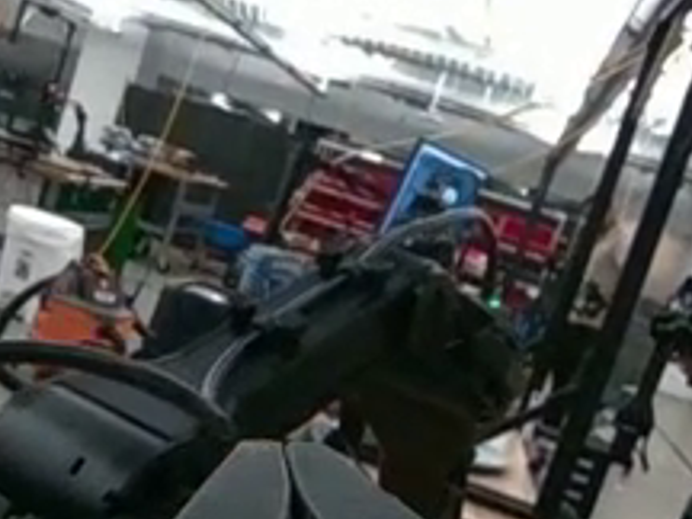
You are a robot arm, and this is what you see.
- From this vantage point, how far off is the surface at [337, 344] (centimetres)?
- 47.0 centimetres
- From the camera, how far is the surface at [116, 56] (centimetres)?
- 563.1 centimetres
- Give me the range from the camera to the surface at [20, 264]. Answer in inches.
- 204.7 inches
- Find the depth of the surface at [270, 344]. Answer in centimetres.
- 46.4 centimetres
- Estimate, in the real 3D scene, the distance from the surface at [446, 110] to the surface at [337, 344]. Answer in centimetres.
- 519.8 centimetres
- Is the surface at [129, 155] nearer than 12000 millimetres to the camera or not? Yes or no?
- Yes
